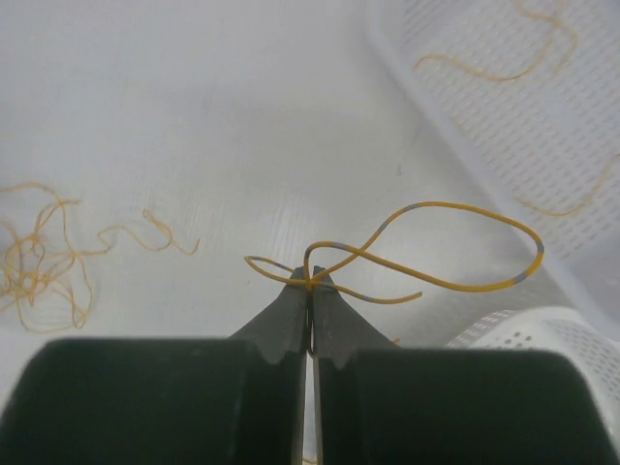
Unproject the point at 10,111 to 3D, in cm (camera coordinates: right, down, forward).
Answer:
(-33.8, -14.1, 42.0)

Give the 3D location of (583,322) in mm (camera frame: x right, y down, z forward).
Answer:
(224, 70, 308)

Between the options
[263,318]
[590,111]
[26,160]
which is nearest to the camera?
[263,318]

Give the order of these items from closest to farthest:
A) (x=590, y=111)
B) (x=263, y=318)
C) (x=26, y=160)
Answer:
(x=263, y=318) → (x=590, y=111) → (x=26, y=160)

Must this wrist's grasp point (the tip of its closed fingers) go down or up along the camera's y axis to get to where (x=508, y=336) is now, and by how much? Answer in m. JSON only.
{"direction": "down", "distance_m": 0.082}

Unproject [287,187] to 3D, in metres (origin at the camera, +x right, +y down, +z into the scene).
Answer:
(-0.025, -0.053, 0.401)

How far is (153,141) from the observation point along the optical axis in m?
0.410

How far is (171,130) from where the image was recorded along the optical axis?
1.337ft

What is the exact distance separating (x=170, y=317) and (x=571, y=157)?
451 millimetres

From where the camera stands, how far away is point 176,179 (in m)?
0.410

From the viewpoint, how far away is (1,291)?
1.420ft

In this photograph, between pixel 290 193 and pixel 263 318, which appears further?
pixel 290 193

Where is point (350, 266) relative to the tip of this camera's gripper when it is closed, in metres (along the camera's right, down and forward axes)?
(0.043, 0.013, 0.251)

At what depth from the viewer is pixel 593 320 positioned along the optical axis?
0.306 m

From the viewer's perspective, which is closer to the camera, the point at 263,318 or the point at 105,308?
the point at 263,318

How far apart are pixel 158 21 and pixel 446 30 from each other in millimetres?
302

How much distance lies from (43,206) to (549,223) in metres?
0.546

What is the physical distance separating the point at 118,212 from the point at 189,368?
436 millimetres

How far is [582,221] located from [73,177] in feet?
1.780

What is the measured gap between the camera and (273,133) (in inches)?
15.72

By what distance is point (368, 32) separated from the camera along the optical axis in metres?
0.385

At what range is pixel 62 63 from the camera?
0.413 metres

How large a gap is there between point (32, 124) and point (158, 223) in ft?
0.598

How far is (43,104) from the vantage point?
1.368 feet

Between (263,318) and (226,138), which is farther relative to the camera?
(226,138)

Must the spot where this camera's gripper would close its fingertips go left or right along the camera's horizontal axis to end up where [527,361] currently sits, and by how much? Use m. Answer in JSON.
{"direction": "right", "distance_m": 0.021}

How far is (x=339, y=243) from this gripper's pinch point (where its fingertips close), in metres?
0.251
